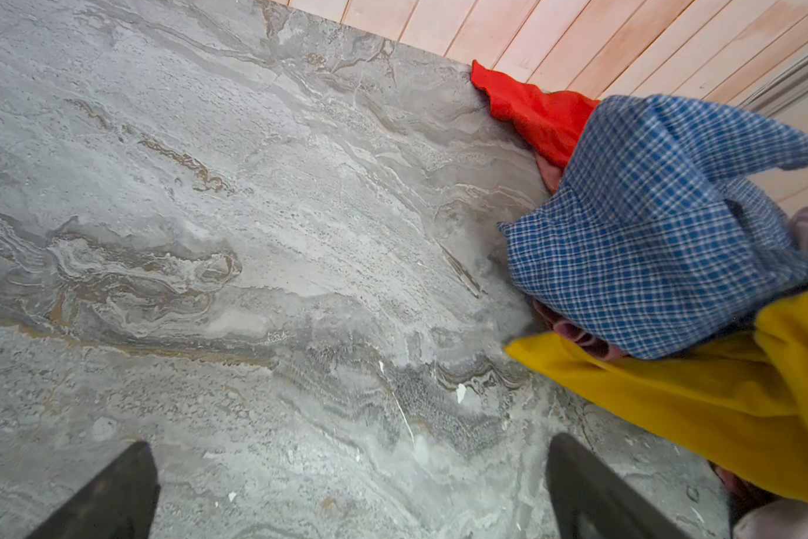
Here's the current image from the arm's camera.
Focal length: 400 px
the yellow cloth near 797,400 depth along approach from the fingertips	8 centimeters
L/R of the yellow cloth near 797,400 w.r.t. gripper	right
